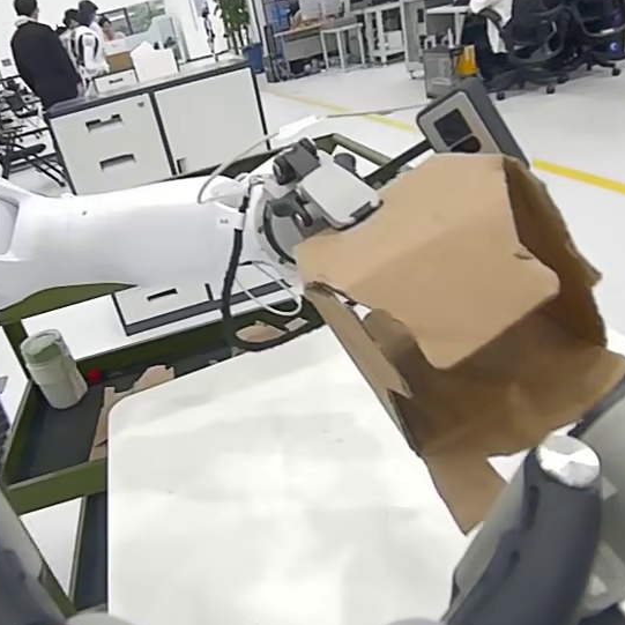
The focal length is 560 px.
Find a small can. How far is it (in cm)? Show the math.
Location: (56, 366)
Edges: (35, 333), (71, 407)
Apparent size = √((71 − 35)² + (407 − 333)²) = 82 px
True size ≈ 15.1 cm
Distance from the camera = focal length × true size ÷ apparent size = 560 × 15.1 ÷ 82 = 103.1 cm
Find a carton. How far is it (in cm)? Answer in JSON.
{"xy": [471, 311], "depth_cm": 15.4}
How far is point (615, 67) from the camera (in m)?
4.126
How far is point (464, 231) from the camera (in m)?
0.173
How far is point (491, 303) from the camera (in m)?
0.151
